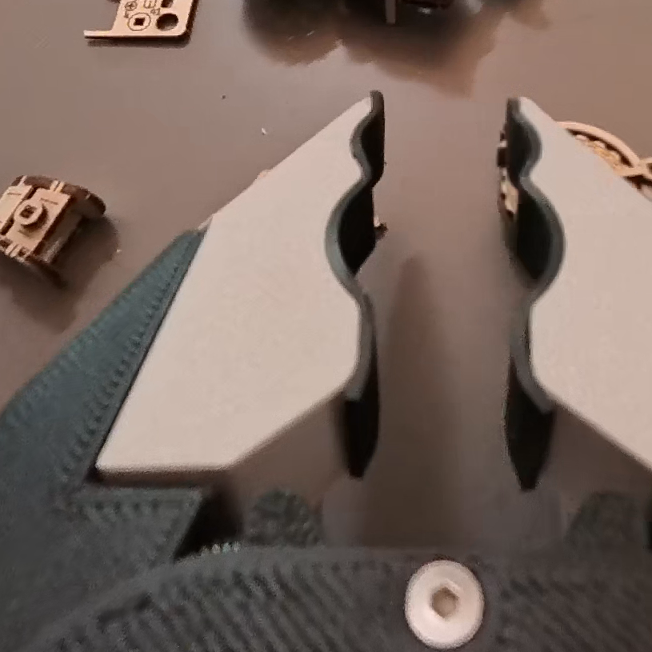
Pixel (x=474, y=66) is farther from the camera than pixel (x=98, y=438) by 0.102 m.
Pixel (x=390, y=6) is farther from the camera than pixel (x=270, y=425) by 0.105 m.
Pixel (x=499, y=3) is farther from the camera than pixel (x=546, y=470) by 0.102 m.
Measured from the camera, pixel (x=410, y=171) is 0.176 m away.
Pixel (x=499, y=3) and pixel (x=98, y=438) are 0.171 m apart.
